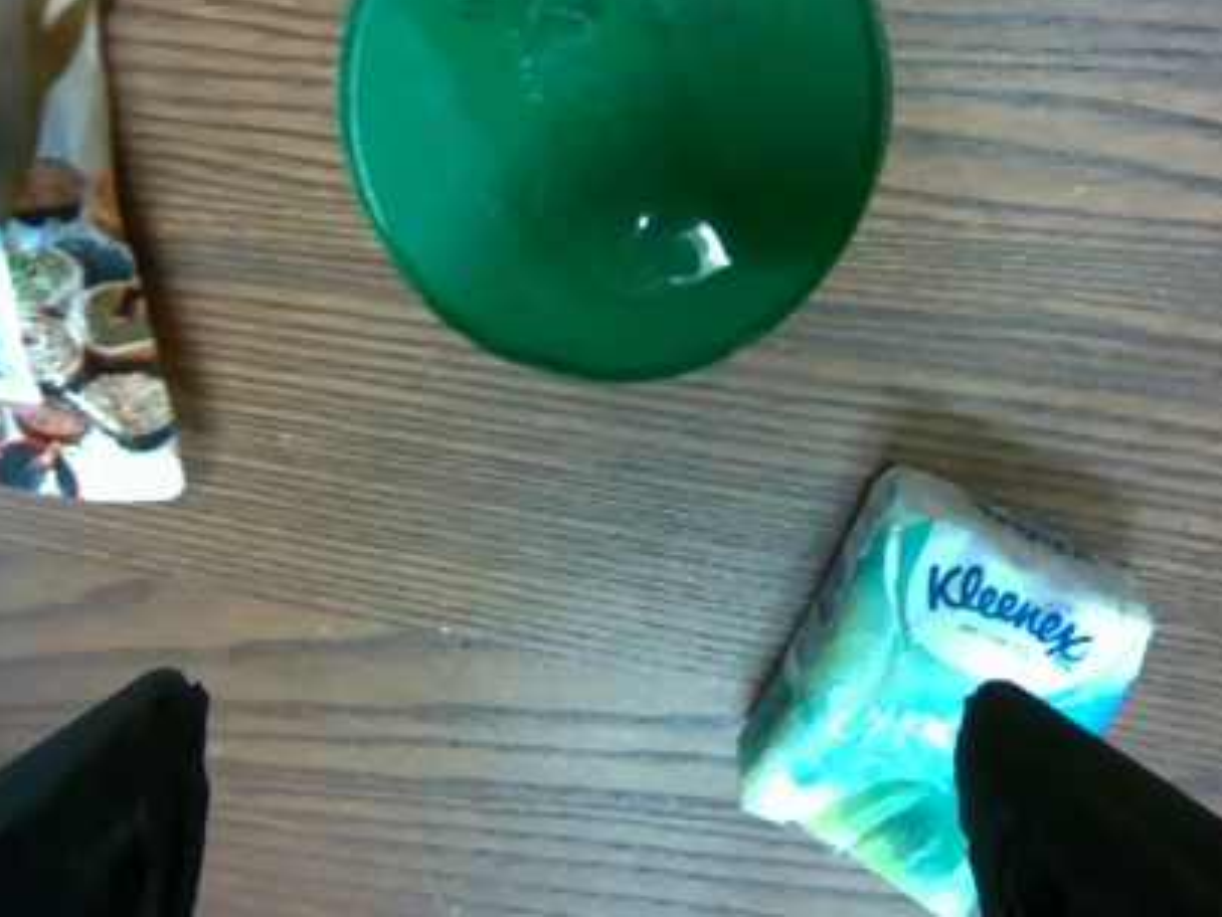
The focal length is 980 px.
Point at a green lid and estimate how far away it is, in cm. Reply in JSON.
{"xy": [620, 67], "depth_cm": 10.8}
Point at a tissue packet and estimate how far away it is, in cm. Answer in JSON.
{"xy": [967, 601], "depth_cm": 17.2}
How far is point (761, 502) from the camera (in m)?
0.208
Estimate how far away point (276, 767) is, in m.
0.260
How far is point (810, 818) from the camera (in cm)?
19.0
